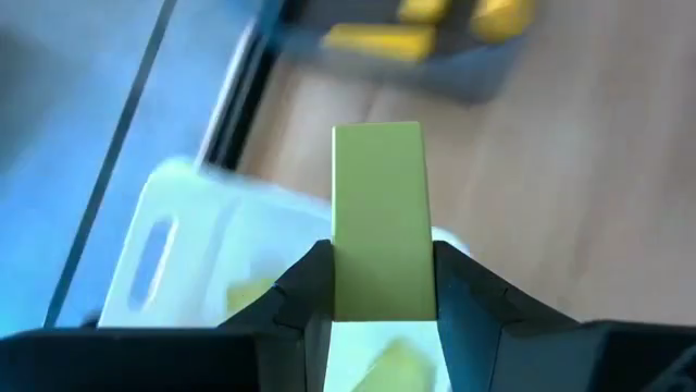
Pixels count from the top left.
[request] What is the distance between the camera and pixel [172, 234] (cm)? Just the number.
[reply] 24.0
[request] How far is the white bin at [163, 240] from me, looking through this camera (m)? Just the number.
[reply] 0.259
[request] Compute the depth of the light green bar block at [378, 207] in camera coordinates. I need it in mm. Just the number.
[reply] 106
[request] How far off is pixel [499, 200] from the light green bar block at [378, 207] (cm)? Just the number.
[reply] 14.3
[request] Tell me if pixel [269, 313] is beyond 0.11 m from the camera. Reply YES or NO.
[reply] NO
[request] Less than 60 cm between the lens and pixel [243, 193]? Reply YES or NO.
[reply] YES
